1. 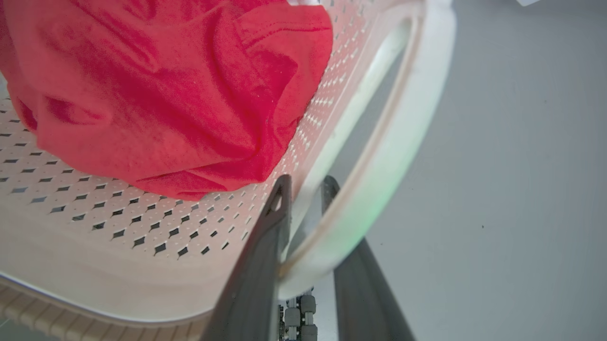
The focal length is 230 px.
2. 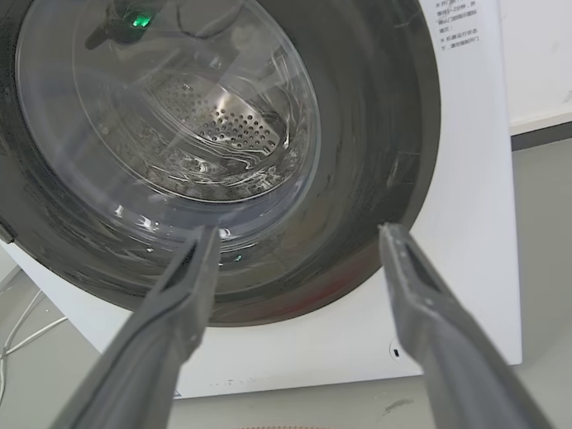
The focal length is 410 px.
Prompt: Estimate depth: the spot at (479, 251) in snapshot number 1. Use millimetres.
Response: 406 mm, roughly.

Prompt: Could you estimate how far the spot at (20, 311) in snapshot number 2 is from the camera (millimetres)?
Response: Roughly 1276 mm.

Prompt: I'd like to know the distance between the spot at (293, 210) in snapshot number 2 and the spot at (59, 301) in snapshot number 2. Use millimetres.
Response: Best guess: 391 mm.

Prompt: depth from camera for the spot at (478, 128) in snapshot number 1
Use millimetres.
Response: Maybe 387 mm.

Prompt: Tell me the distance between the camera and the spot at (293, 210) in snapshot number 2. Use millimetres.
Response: It's about 438 mm away.

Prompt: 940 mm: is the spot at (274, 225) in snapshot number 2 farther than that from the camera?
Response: no

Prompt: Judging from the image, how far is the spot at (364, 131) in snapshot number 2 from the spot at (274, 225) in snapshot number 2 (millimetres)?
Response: The distance is about 155 mm.

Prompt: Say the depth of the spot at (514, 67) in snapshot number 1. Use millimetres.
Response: The depth is 385 mm.

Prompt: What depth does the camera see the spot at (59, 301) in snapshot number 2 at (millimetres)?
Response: That's 591 mm.

